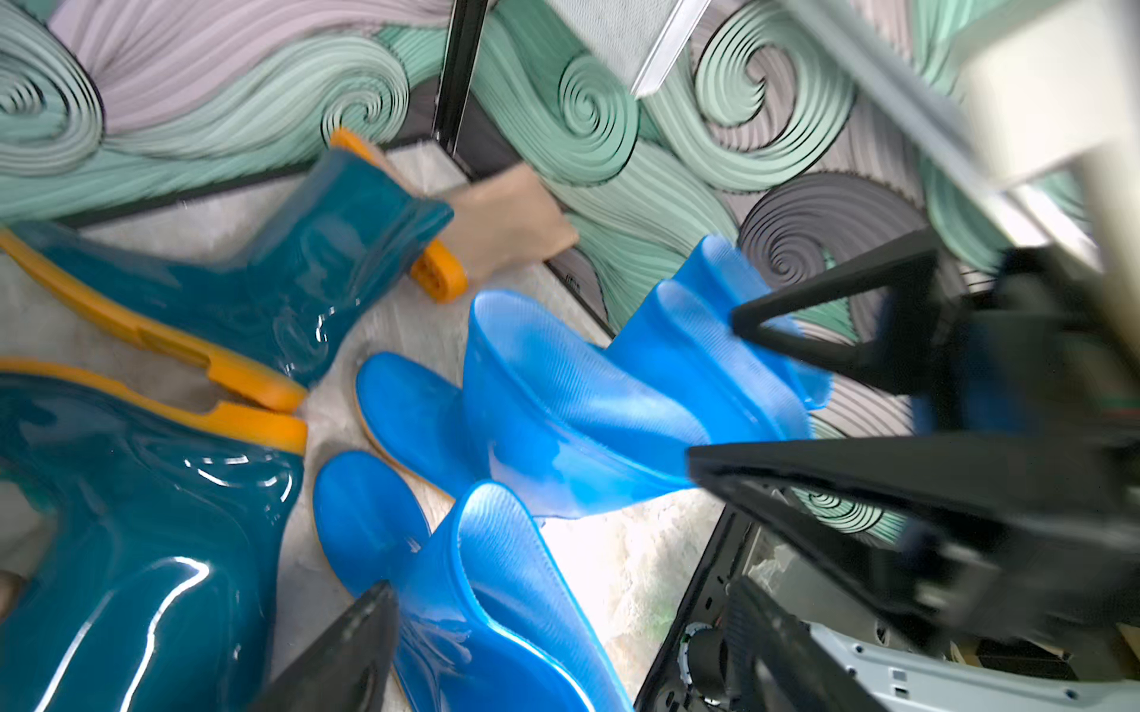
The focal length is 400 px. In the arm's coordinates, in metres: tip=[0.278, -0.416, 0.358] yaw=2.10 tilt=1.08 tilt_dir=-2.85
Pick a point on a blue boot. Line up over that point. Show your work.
Blue boot: at (512, 654)
Where the gripper would land: (483, 607)
Gap right in the image ≈ 0.016 m
Gap up in the image ≈ -0.014 m
Image right, in the arm's axes = (cos(yaw), sin(yaw)) = (cos(2.10), sin(2.10)) = (-0.505, 0.863)
Image up, in the arm's axes = (-sin(yaw), cos(yaw)) = (-0.863, -0.505)
Move = gap right * image right + gap up * image up = 0.016 * (-0.505, 0.863) + (-0.014) * (-0.863, -0.505) = (0.004, 0.021) m
New position = tip + move = (0.278, -0.416) + (0.004, 0.021) = (0.282, -0.395) m
Length of the move = sqrt(0.004^2 + 0.021^2) = 0.021 m
Already lined up (within 0.02 m)? 0.021 >= 0.02, so no
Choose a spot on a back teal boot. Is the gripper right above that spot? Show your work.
Back teal boot: at (136, 626)
Where the gripper would land: (483, 607)
Gap right in the image ≈ -0.173 m
Gap up in the image ≈ -0.003 m
Image right, in the arm's axes = (cos(yaw), sin(yaw)) = (cos(2.10), sin(2.10)) = (-0.505, 0.863)
Image up, in the arm's axes = (-sin(yaw), cos(yaw)) = (-0.863, -0.505)
Move = gap right * image right + gap up * image up = -0.173 * (-0.505, 0.863) + (-0.003) * (-0.863, -0.505) = (0.090, -0.148) m
New position = tip + move = (0.278, -0.416) + (0.090, -0.148) = (0.368, -0.564) m
Length of the move = sqrt(0.090^2 + (-0.148)^2) = 0.173 m
Lined up (within 0.02 m)? 0.173 >= 0.02, so no
